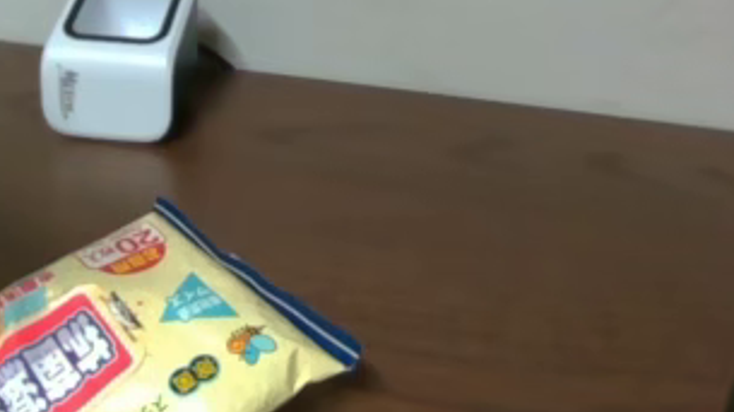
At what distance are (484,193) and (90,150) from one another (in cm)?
25.5

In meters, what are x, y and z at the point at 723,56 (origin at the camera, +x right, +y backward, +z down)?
(0.252, -0.570, -0.107)

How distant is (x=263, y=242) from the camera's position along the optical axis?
427 mm

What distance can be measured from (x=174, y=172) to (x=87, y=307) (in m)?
0.193

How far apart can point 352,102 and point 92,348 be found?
1.124 ft

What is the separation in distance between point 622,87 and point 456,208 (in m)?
0.200

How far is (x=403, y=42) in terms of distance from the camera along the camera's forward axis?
596 millimetres

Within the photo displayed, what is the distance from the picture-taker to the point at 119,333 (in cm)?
29.4

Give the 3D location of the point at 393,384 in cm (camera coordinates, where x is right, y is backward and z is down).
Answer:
(1.1, -34.6, 7.7)

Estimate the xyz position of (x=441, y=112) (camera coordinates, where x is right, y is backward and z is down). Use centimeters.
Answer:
(5.5, -59.0, -7.1)

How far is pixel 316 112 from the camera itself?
57.3 cm

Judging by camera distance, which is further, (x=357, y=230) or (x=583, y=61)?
(x=583, y=61)

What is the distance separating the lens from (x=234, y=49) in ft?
2.031

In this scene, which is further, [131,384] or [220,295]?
[220,295]

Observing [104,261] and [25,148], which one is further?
[25,148]

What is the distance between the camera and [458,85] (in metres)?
0.609

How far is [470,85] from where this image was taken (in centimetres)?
60.7

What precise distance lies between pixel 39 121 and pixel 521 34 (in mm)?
351

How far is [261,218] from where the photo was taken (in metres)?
0.448

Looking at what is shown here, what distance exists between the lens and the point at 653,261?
1.458 ft

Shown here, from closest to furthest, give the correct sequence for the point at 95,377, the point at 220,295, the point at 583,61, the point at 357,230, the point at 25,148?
the point at 95,377 < the point at 220,295 < the point at 357,230 < the point at 25,148 < the point at 583,61

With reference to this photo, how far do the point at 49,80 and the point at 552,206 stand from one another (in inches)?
12.82

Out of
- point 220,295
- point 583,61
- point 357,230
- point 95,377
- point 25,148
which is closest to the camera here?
point 95,377
